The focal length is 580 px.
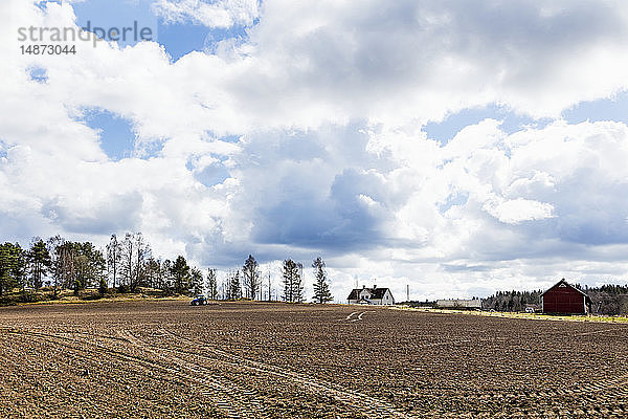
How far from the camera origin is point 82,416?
14.6 meters

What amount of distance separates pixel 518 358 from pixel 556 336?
13469 mm

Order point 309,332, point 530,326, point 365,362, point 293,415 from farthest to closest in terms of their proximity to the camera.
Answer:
1. point 530,326
2. point 309,332
3. point 365,362
4. point 293,415

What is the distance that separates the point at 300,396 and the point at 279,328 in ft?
76.8

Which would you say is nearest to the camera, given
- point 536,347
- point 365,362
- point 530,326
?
point 365,362

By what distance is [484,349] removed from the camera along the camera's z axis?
2884 cm

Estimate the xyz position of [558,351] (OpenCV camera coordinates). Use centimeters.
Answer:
(1199, 696, 2827)

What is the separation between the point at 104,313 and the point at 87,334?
91.8ft

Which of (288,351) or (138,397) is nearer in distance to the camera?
(138,397)

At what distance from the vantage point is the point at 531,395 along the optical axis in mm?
17250

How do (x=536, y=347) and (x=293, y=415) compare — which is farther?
(x=536, y=347)

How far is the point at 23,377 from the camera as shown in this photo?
1878cm

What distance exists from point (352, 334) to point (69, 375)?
19515mm

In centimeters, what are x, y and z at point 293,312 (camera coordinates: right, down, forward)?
(-237, 1196, 6688)

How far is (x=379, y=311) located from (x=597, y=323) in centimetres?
2630

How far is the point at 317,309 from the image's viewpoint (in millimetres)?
78625

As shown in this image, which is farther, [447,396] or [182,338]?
[182,338]

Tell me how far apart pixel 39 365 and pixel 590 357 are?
23.1m

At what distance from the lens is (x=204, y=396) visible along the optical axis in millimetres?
16875

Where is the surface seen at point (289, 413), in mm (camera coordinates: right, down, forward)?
(-647, 5359, 15172)

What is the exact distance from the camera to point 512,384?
743 inches

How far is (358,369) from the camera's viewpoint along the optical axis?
21.7 m

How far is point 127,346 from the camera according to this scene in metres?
27.6
